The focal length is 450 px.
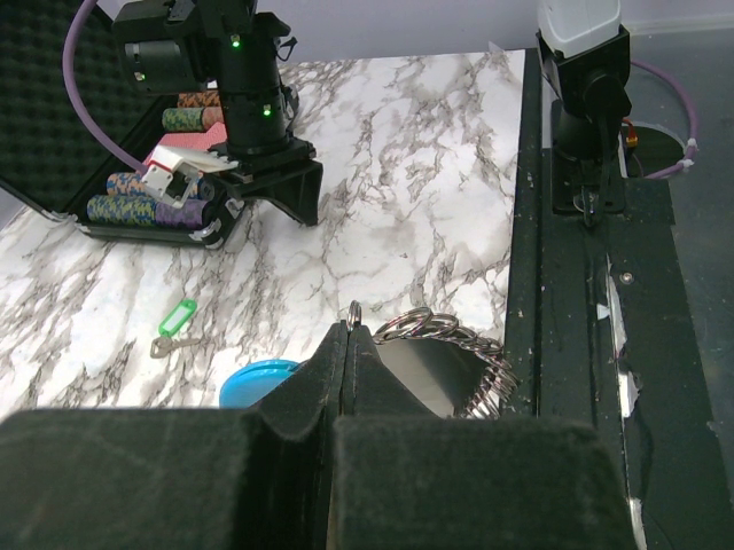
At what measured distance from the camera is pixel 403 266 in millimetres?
471

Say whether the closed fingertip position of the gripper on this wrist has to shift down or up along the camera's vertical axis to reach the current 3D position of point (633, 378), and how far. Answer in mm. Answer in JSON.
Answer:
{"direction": "down", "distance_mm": 60}

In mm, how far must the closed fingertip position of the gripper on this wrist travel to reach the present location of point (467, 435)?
117

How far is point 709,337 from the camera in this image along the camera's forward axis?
36.6 centimetres

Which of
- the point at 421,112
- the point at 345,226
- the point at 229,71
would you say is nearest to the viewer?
the point at 229,71

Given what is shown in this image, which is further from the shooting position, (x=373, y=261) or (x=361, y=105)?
(x=361, y=105)

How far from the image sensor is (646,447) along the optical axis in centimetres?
32.7

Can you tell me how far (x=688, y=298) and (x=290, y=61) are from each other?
0.729 m

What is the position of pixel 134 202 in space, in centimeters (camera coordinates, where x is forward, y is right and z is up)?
(54.5, -28.7, 9.6)

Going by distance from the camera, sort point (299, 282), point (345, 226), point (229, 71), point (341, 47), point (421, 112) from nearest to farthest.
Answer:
point (229, 71)
point (299, 282)
point (345, 226)
point (421, 112)
point (341, 47)

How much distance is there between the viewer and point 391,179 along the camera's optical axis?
0.554 meters

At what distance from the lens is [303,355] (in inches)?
16.87

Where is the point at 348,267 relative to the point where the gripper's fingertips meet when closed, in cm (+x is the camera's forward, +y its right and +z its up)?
(33.4, -1.7, 3.3)

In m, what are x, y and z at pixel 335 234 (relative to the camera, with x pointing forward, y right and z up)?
(0.516, -0.040, 0.053)

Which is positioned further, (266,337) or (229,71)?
(266,337)

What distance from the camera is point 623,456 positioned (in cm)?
32.8

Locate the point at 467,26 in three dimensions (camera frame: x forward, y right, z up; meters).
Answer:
(0.719, 0.157, 0.409)

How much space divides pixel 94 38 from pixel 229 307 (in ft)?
1.538

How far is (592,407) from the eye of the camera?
354 mm

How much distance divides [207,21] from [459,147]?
331 mm

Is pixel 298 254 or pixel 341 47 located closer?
pixel 298 254

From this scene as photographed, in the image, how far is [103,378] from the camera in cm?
45.4

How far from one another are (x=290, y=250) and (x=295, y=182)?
8.4cm

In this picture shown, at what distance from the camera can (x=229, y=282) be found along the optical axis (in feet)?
1.645

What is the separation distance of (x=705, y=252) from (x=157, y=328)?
55.0 cm

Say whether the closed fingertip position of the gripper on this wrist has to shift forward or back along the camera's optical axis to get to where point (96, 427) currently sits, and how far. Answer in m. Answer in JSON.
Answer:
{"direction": "back", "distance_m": 0.115}

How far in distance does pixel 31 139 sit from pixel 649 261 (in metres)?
0.718
